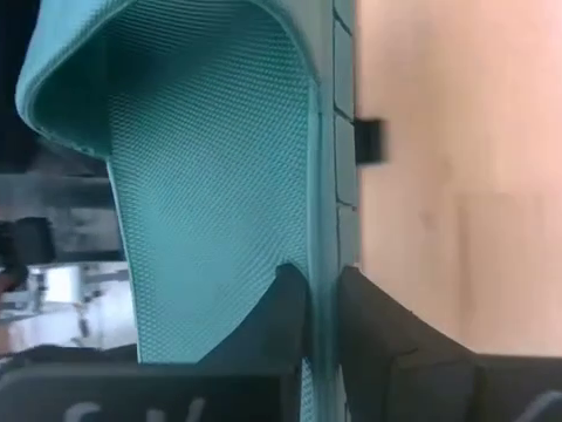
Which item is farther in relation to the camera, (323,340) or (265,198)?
(265,198)

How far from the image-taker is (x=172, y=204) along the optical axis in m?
0.14

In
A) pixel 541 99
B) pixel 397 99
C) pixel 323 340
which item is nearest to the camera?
pixel 323 340

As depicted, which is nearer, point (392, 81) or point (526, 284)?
point (526, 284)

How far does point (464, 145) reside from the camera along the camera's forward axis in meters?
0.18

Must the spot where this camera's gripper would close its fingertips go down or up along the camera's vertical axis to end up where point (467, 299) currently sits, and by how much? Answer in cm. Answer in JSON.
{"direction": "down", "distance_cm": 2.3}

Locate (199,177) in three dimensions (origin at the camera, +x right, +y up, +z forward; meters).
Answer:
(-0.028, 0.011, 0.130)

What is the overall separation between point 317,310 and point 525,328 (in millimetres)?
124

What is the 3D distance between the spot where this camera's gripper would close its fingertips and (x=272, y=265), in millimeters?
15

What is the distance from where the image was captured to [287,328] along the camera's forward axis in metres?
0.07

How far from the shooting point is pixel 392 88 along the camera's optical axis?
0.21m

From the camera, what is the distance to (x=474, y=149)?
177 mm

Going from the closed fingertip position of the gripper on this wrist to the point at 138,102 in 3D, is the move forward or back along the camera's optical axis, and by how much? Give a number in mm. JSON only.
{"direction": "forward", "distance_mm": 30}

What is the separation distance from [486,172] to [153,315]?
0.507ft

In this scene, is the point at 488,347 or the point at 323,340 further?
the point at 488,347

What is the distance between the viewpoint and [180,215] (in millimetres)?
133

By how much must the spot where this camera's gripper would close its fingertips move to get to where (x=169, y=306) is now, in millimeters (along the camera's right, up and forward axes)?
(-50, -14, 21)

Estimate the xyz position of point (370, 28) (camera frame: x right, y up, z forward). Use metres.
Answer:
(0.052, 0.106, 0.220)

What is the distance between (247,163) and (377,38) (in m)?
0.14

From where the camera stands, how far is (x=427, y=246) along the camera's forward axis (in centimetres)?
19.6

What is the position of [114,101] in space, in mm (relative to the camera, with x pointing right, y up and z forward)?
(-63, 41, 142)

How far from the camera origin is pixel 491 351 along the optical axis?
173mm

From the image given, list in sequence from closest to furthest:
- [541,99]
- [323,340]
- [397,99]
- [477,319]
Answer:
[323,340] < [541,99] < [477,319] < [397,99]

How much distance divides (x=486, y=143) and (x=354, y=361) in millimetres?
137

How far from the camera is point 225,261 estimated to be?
0.12 metres

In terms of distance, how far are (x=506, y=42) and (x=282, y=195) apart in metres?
0.13

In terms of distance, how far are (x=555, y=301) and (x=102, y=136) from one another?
0.632ft
